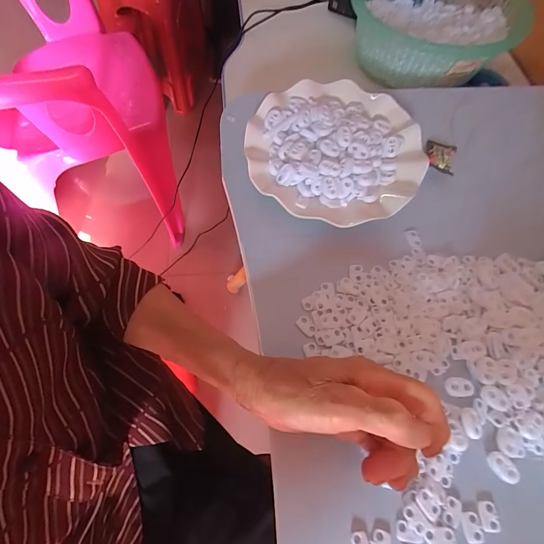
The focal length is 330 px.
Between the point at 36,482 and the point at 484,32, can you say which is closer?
the point at 36,482

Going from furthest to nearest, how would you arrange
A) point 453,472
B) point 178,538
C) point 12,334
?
point 178,538
point 453,472
point 12,334

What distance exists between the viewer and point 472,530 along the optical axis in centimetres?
25.8

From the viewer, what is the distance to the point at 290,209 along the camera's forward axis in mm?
321

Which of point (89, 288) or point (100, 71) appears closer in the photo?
point (89, 288)

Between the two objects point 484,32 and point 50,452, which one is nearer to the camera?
point 50,452

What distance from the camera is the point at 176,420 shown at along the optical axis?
39.0 cm

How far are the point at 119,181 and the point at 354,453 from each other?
1.285 m

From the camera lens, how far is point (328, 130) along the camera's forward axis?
0.348 meters

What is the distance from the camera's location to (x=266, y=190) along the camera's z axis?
0.322 metres

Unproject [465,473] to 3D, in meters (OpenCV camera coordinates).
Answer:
(0.140, 0.149, 0.273)

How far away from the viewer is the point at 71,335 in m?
0.271

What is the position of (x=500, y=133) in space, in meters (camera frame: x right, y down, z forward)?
(0.253, -0.158, 0.409)

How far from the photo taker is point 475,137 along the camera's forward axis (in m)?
0.404

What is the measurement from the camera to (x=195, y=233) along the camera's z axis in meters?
1.263

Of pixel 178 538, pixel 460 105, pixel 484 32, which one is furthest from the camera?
pixel 484 32

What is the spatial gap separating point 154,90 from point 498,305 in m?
1.038

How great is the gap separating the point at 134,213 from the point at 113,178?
0.157 metres

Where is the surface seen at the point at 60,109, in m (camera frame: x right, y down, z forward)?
(-0.477, -0.366, 0.684)

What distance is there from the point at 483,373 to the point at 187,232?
45.32 inches

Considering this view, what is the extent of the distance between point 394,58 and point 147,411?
0.549 m

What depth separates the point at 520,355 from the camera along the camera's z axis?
301mm

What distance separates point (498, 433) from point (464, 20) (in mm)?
535
